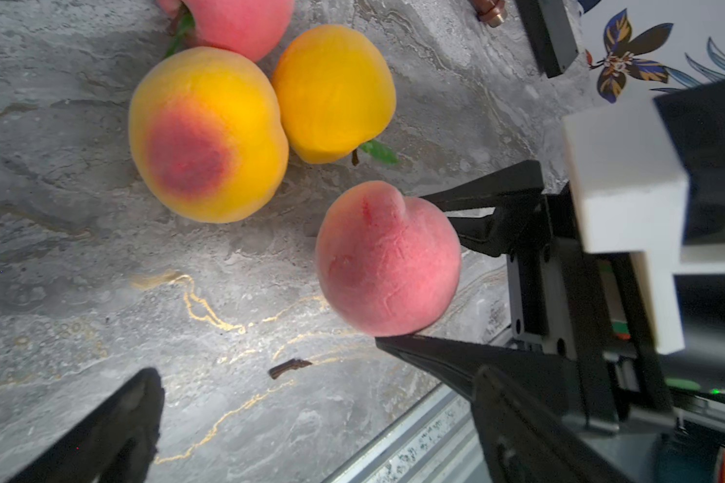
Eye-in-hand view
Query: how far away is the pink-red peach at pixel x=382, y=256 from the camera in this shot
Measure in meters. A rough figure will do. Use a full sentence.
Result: Looking through the camera, the pink-red peach at pixel x=382, y=256 is about 0.15 meters away.
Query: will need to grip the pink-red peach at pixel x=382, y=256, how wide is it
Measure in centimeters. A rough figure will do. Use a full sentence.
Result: From the image, the width of the pink-red peach at pixel x=382, y=256 is estimated at 7 centimeters.
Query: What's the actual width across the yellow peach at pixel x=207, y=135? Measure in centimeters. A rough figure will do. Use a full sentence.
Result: The real-world width of the yellow peach at pixel x=207, y=135 is close to 7 centimeters.
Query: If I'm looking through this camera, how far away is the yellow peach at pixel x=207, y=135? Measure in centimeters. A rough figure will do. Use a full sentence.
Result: In camera coordinates, the yellow peach at pixel x=207, y=135 has a depth of 14 centimeters.
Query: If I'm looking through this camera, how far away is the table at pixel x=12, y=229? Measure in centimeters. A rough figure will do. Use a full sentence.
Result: Measured from the camera, the table at pixel x=12, y=229 is 16 centimeters away.
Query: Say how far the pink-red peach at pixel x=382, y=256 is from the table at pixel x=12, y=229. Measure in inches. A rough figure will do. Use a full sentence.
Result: A string stretched from the pink-red peach at pixel x=382, y=256 to the table at pixel x=12, y=229 would measure 7 inches.
